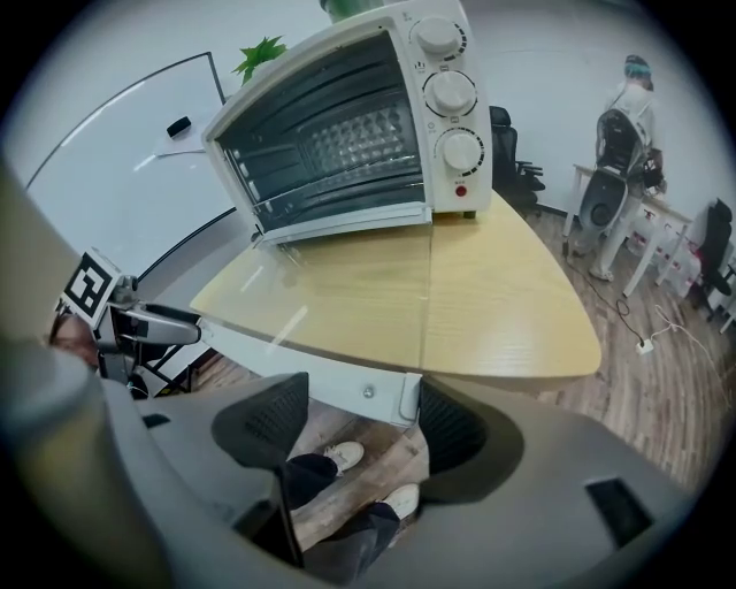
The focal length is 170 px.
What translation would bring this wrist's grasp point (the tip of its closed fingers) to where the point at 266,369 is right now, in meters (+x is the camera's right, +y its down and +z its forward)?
(-0.068, 0.008, 0.007)

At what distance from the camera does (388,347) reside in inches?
4.57

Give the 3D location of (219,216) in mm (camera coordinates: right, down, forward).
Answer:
(-728, -361, 674)

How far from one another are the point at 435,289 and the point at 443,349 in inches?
2.18

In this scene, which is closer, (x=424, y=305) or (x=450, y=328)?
(x=450, y=328)

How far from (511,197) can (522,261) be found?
5.324ft

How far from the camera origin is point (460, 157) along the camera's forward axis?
13.9 cm

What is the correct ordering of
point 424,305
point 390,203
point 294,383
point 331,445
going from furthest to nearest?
1. point 331,445
2. point 390,203
3. point 424,305
4. point 294,383

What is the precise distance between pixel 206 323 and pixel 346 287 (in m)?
0.23

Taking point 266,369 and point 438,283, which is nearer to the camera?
point 266,369

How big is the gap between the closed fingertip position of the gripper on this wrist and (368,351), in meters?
0.02

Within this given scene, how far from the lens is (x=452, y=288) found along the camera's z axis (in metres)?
0.14

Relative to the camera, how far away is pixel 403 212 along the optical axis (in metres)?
0.21

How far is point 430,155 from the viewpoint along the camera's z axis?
15.7 cm

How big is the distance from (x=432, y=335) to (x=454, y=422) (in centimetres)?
6.4

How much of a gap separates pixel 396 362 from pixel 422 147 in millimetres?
215

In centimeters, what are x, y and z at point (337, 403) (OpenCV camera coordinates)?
(-1.8, 7.2, 9.8)

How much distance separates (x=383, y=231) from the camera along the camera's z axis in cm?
24.5

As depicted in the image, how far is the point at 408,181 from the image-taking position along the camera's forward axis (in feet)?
0.65

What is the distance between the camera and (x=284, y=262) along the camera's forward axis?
0.879 ft

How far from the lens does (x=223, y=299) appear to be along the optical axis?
0.25 m

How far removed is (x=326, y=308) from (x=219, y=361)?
4.990 feet

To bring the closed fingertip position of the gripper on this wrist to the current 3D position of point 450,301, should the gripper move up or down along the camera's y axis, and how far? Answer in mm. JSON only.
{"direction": "up", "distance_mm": 43}

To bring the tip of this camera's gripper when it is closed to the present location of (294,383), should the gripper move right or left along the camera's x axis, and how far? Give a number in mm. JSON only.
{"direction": "left", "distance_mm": 28}

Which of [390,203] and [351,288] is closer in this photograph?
[351,288]

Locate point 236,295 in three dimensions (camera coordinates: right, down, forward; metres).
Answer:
(-0.207, 0.009, 0.241)

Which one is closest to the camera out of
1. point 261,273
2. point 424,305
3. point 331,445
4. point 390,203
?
point 424,305
